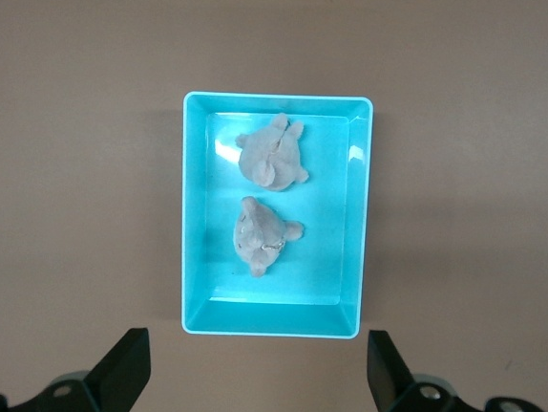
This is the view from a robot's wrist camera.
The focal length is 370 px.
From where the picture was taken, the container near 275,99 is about 48.1 cm away.
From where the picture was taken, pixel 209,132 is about 57.5 cm away.
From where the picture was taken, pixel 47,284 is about 59.7 cm away.
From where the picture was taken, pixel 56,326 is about 60.3 cm away.
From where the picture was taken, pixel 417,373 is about 60.2 cm away.
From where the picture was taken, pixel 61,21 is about 56.2 cm away.
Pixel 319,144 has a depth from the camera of 57.5 cm.
